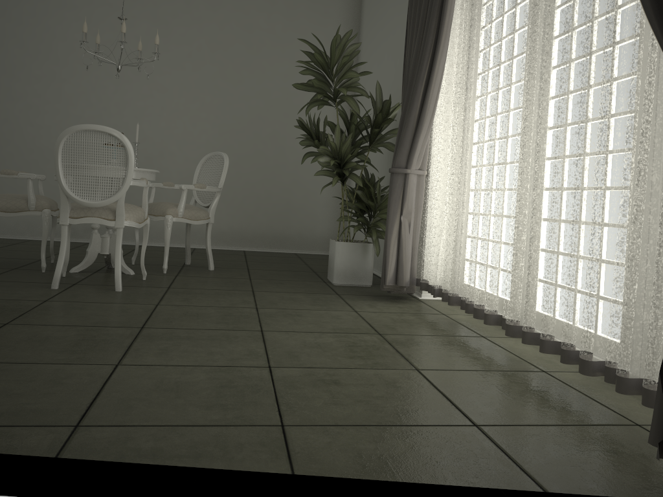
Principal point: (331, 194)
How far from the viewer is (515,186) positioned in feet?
9.33

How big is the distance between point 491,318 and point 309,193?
4385 millimetres

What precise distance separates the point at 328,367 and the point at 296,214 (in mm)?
4808

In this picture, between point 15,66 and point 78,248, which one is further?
point 15,66

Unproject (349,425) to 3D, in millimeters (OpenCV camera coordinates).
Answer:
(55, 709, 1753)

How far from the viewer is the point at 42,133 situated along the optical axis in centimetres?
661

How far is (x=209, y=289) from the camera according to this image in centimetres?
402

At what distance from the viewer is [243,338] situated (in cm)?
273

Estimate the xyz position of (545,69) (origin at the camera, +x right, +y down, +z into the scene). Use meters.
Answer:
(0.96, -0.56, 2.57)

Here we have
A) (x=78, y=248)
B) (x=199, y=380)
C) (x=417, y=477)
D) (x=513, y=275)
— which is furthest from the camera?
(x=78, y=248)

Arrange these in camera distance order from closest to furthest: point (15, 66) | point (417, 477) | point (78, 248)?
1. point (417, 477)
2. point (78, 248)
3. point (15, 66)

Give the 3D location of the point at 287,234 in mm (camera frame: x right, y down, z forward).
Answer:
(-543, 498, 7099)

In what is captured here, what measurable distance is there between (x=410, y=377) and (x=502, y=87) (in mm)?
1636

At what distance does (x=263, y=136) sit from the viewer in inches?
277

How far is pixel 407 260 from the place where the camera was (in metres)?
4.02

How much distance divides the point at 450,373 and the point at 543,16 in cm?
169

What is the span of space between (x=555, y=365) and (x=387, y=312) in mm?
1213

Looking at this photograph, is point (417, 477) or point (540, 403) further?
point (540, 403)

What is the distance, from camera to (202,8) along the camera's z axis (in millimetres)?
6917

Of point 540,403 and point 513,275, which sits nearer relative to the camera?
point 540,403

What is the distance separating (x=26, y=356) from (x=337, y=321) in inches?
62.5

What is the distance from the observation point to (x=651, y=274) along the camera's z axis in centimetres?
192

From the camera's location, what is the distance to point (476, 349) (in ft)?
9.26
